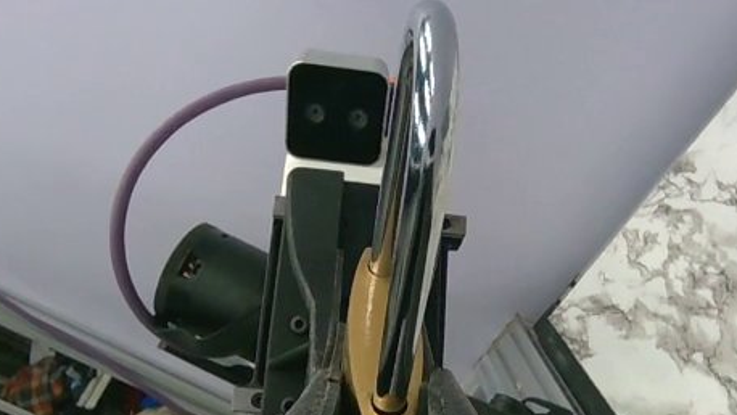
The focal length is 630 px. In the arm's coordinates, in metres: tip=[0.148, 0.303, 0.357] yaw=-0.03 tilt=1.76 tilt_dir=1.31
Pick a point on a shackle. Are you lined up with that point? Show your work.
Shackle: at (424, 150)
Going straight down, the gripper lands: below the picture
Offset right in the picture: about 0.055 m
Offset up in the picture: about -0.020 m (measured in the arm's xy plane; from this camera angle, the point appears above the landing spot)
Picture right, in the arm's axes = (cos(yaw), sin(yaw)) = (cos(-0.03), sin(-0.03)) = (1.000, -0.030)
Picture up, in the arm's axes = (-sin(yaw), cos(yaw)) = (0.030, 1.000)
Move = offset right * picture right + offset up * picture up = 0.055 * (1.000, -0.030) + (-0.020) * (0.030, 1.000) = (0.054, -0.022) m
Goal = tip + move = (0.148, 0.303) + (0.054, -0.022) = (0.202, 0.281) m
Length of the move = sqrt(0.054^2 + (-0.022)^2) = 0.058 m
Lined up (within 0.02 m)? 0.058 >= 0.02, so no
